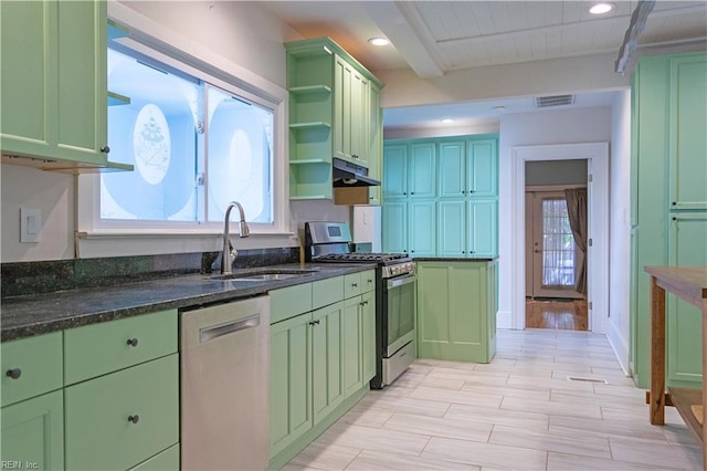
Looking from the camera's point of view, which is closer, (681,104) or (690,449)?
(690,449)

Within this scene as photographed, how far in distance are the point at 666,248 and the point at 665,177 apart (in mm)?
508

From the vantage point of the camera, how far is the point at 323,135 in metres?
3.70

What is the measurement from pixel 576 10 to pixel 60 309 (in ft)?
11.1

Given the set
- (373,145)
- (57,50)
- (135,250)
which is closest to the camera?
(57,50)

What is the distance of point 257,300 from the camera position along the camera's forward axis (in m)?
2.10

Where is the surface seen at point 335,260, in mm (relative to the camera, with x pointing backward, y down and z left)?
(-3779, 190, 139)

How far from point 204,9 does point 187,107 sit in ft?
1.83

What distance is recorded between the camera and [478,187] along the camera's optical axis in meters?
6.19

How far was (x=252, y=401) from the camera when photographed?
2033mm

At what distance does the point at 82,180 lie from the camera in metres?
2.04

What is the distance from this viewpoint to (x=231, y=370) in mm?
1912

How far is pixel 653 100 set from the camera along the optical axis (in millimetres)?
3564

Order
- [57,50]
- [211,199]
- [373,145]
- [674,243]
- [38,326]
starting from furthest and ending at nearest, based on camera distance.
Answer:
1. [373,145]
2. [674,243]
3. [211,199]
4. [57,50]
5. [38,326]

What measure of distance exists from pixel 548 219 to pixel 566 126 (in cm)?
360

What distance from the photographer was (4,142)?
4.73 feet

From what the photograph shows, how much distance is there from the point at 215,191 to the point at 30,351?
1.96 metres

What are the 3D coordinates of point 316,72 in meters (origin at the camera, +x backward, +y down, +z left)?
(-3.69, -1.22, 0.28)

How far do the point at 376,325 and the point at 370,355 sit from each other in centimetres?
22

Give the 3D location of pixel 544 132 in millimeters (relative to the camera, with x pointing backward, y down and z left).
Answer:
(-5938, -1241, -2289)

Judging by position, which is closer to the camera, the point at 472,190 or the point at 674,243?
the point at 674,243

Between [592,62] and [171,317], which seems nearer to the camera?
[171,317]

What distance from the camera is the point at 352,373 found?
3150mm
